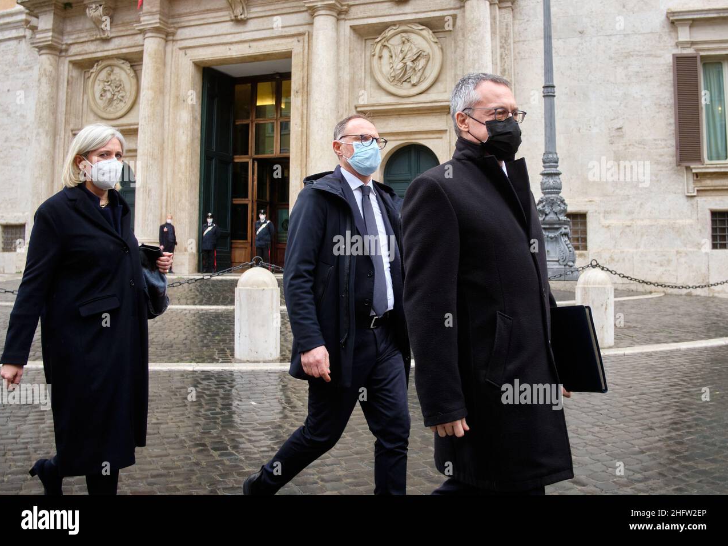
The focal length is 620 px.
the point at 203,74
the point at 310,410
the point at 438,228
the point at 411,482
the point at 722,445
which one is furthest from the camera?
the point at 203,74

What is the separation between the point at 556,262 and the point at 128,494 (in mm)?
13310

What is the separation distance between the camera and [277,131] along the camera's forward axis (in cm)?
2290

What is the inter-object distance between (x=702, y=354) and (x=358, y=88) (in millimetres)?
14399

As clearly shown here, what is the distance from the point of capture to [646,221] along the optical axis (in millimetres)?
17707

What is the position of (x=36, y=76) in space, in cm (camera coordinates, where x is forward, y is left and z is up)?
(2456, 1293, 774)

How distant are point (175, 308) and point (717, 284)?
1086 centimetres

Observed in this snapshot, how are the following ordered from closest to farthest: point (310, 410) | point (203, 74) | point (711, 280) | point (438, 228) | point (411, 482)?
1. point (438, 228)
2. point (310, 410)
3. point (411, 482)
4. point (711, 280)
5. point (203, 74)

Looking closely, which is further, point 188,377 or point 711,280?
point 711,280

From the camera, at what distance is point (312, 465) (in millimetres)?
4055

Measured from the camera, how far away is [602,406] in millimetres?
5524

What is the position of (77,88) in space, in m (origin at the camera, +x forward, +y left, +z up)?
(23.39, 10.77, 6.92)

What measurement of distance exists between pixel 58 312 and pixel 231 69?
21210 millimetres

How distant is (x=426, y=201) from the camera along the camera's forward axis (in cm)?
224

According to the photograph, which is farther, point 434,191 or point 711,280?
point 711,280

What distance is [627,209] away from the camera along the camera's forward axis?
58.8 ft

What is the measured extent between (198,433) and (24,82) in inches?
988

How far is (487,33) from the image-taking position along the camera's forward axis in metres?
17.6

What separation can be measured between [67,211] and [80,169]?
0.23 m

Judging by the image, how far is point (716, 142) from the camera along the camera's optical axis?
18.1 m

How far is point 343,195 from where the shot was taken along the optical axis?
10.6 ft

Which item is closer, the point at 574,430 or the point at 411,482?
the point at 411,482

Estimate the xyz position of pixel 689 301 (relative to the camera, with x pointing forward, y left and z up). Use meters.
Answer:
(14.43, -7.55, -0.67)
